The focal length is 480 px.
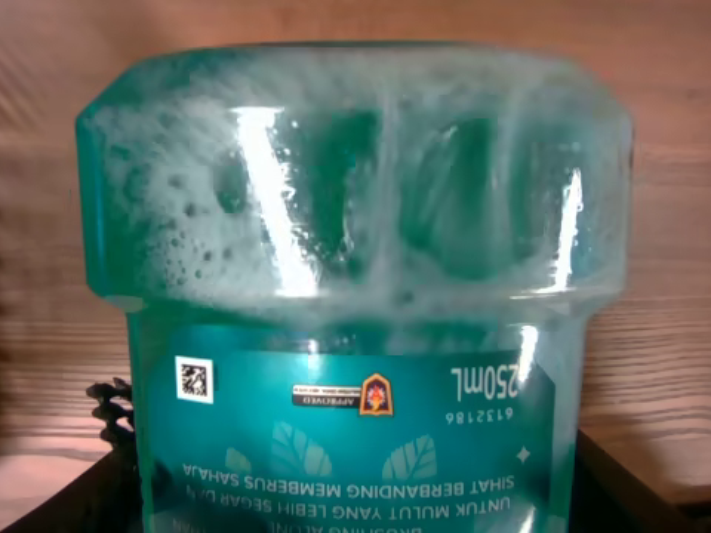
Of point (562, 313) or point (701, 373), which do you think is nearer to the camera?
point (562, 313)

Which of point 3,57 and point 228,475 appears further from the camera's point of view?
point 3,57

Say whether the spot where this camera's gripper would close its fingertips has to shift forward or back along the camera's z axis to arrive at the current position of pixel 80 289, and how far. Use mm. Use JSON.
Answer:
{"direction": "forward", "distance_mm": 256}

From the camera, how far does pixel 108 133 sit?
0.217 feet

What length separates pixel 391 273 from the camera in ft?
0.195

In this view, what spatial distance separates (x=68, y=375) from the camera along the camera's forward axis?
1.198 feet

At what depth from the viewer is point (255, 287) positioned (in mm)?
61

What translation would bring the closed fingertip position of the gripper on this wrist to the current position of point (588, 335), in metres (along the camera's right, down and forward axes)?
(0.206, 0.027, 0.325)

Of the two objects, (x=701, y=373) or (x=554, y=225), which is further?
(x=701, y=373)

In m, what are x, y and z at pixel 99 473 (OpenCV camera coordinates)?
(-0.036, 0.029, 0.066)

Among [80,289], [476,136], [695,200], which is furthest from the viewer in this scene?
[695,200]

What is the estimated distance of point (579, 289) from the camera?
0.213ft

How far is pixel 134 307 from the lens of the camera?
6.7 cm

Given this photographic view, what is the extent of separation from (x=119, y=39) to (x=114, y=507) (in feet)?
1.095

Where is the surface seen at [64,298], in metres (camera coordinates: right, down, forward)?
(-0.213, 0.023, 0.351)

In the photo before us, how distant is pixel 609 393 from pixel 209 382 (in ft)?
1.528

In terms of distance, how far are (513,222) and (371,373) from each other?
0.085 feet

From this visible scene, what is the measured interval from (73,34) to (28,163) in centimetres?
9.1

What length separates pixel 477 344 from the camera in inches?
2.37

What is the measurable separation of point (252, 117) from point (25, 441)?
16.81 inches

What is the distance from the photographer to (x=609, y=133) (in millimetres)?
64

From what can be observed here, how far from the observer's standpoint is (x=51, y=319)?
0.353 meters

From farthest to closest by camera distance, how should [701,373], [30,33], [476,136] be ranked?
1. [701,373]
2. [30,33]
3. [476,136]

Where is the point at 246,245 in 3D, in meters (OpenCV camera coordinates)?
(-0.014, -0.003, 0.061)

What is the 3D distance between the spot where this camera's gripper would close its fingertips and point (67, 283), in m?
0.329

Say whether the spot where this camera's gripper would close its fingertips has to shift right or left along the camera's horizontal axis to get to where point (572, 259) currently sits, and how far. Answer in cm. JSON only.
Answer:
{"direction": "right", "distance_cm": 2.9}
